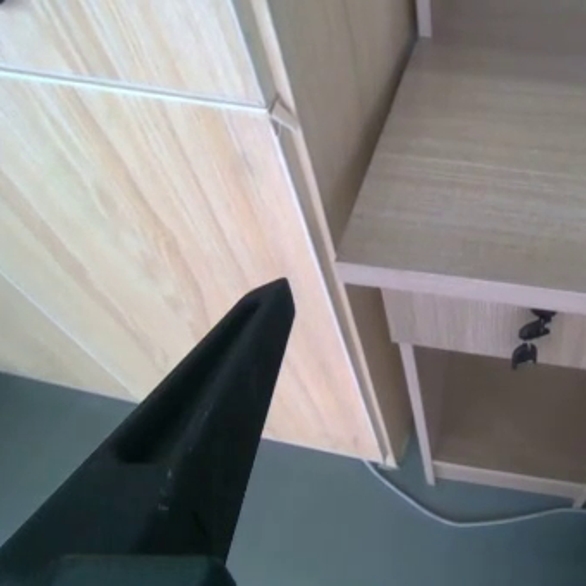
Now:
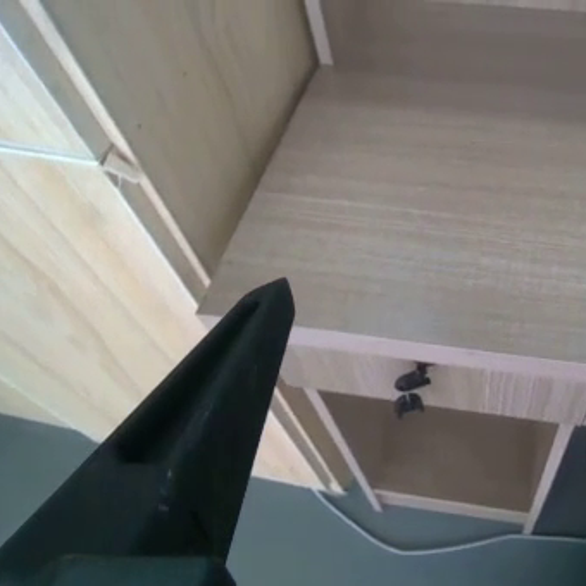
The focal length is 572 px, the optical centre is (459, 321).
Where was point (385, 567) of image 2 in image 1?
[439, 539]
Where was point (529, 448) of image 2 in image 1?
[584, 423]
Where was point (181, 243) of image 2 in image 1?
[314, 197]
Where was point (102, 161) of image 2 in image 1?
[271, 109]
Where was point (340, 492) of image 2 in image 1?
[393, 465]
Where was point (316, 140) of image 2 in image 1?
[425, 106]
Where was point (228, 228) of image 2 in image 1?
[347, 187]
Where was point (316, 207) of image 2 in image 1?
[435, 167]
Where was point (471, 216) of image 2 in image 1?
[584, 177]
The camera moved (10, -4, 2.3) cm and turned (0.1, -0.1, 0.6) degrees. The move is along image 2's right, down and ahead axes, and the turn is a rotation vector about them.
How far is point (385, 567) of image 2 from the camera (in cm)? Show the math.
In image 1: (439, 539)
Lens distortion: small
With the camera's turn undone = (439, 539) rotated by (-0.1, 0.1, -0.6) degrees = (442, 540)
Disparity in x = 442 - 385 = 57 px
Pixels from centre = 442 - 459 = -17 px
Depth = (focal length * move right - pixels from centre * move ahead) / disparity = (572 * 10 - (-17) * 2.3) / 57 = (5720 - (-39.1)) / 57 = 5759.1 / 57 = 101.0 cm
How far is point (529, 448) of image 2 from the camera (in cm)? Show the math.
In image 1: (584, 423)
Lens distortion: small
With the camera's turn undone = (584, 423) rotated by (-0.1, 0.1, -0.6) degrees = (586, 423)
Disparity in x = 586 - 529 = 57 px
Pixels from centre = 586 - 459 = 127 px
Depth = (focal length * move right - pixels from centre * move ahead) / disparity = (572 * 10 - 127 * 2.3) / 57 = (5720 - 292.1) / 57 = 5427.9 / 57 = 95.2 cm
